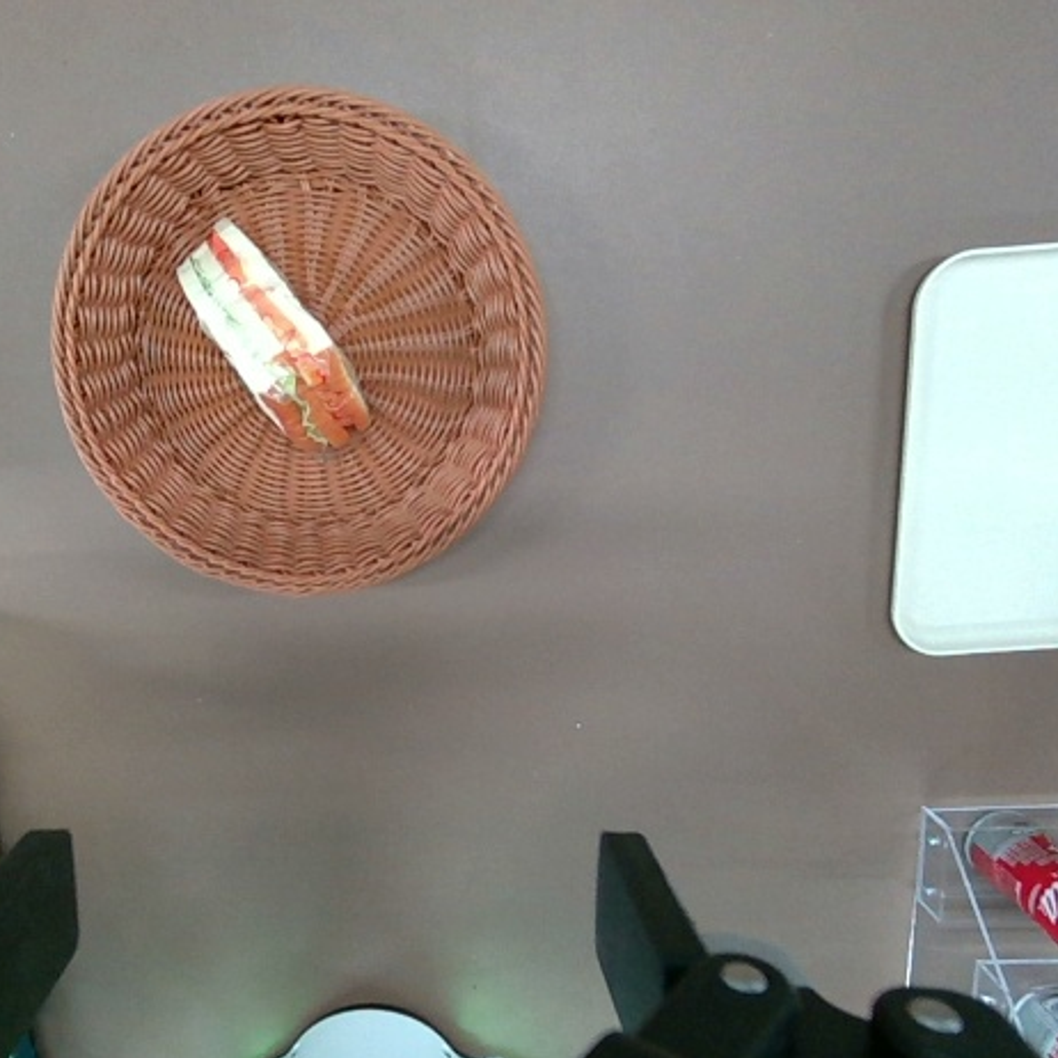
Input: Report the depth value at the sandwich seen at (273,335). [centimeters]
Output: 46.5 centimeters
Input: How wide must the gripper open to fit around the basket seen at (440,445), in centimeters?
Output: 29.2 centimeters
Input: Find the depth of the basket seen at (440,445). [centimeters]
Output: 57.6 centimeters
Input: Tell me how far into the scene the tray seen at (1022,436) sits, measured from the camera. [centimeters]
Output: 57.3 centimeters
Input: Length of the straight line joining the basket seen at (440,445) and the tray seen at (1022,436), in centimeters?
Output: 37.8 centimeters
